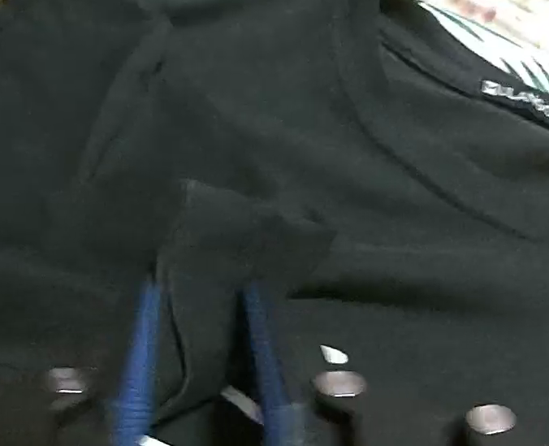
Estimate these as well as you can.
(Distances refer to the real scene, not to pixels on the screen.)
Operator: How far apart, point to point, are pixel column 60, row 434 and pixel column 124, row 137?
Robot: 4.2 inches
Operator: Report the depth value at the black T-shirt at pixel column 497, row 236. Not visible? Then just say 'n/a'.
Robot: 5.8 inches
